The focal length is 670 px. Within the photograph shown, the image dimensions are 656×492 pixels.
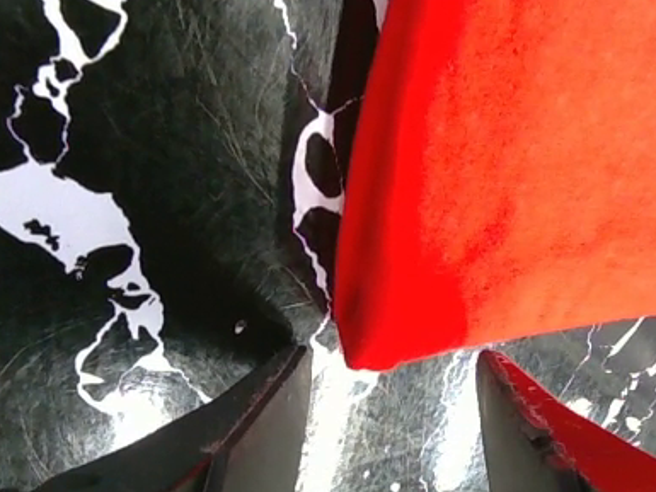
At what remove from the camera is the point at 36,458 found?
135 millimetres

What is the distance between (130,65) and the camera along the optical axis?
10.8 centimetres

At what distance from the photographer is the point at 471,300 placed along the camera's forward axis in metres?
0.15

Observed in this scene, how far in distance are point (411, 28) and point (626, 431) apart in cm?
20.0

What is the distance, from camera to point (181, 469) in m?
0.08

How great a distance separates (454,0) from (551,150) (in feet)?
0.14

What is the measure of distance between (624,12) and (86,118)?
10.0 centimetres

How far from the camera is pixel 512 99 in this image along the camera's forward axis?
126 mm

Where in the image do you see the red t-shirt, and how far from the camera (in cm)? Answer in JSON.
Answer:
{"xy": [632, 87], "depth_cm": 13.7}

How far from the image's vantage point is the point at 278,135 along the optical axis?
124 mm

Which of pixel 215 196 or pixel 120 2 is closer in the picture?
pixel 120 2

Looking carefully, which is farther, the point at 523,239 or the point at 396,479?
the point at 396,479

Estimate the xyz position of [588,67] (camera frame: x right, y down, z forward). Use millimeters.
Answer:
(52, -36, 129)

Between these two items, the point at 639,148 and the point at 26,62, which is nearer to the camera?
the point at 26,62

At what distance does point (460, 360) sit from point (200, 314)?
7.7 centimetres

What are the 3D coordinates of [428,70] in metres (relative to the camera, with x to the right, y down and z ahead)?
(0.017, -0.030, 0.114)

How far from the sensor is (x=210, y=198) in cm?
12.4

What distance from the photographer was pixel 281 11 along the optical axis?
113mm
